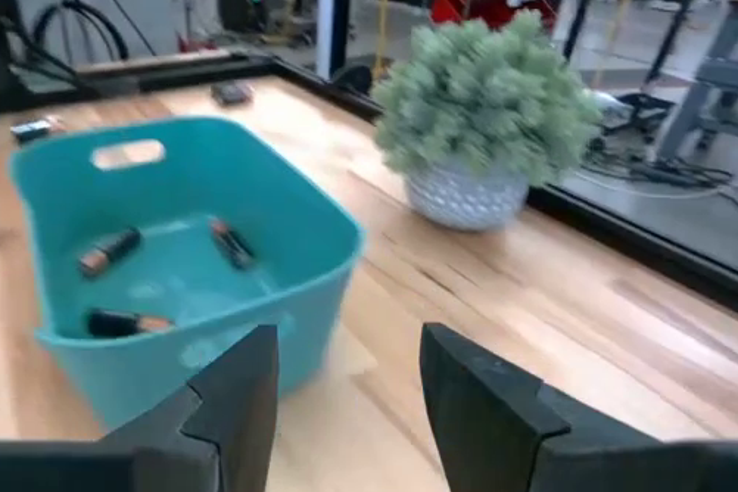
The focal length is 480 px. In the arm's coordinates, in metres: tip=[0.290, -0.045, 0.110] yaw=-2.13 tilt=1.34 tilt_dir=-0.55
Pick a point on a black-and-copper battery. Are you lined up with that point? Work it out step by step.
Black-and-copper battery: pixel (229, 240)
Where the gripper would land if lowered vertically: below the image
Gap right in the image ≈ -0.060 m
Gap up in the image ≈ 0.203 m
Image right, in the arm's axes = (cos(yaw), sin(yaw)) = (cos(-2.13), sin(-2.13)) = (-0.531, -0.848)
Image up, in the arm's axes = (-sin(yaw), cos(yaw)) = (0.848, -0.531)
Move = gap right · image right + gap up · image up = -0.060 · (-0.531, -0.848) + 0.203 · (0.848, -0.531) = (0.204, -0.057) m
Target = tip + move = (0.290, -0.045) + (0.204, -0.057) = (0.494, -0.102) m
Distance to move = √(0.204² + (-0.057)²) = 0.212 m
Lined up (within 0.02 m)? 0.212 ≥ 0.02, so no
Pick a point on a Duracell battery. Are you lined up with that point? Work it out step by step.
Duracell battery: pixel (111, 248)
Where the gripper would land if lowered vertically: below the image
Gap right in the image ≈ -0.137 m
Gap up in the image ≈ 0.189 m
Image right, in the arm's axes = (cos(yaw), sin(yaw)) = (cos(-2.13), sin(-2.13)) = (-0.531, -0.848)
Image up, in the arm's axes = (-sin(yaw), cos(yaw)) = (0.848, -0.531)
Move = gap right · image right + gap up · image up = -0.137 · (-0.531, -0.848) + 0.189 · (0.848, -0.531) = (0.233, 0.016) m
Target = tip + move = (0.290, -0.045) + (0.233, 0.016) = (0.523, -0.029) m
Distance to move = √(0.233² + 0.016²) = 0.234 m
Lined up (within 0.02 m)? 0.234 ≥ 0.02, so no
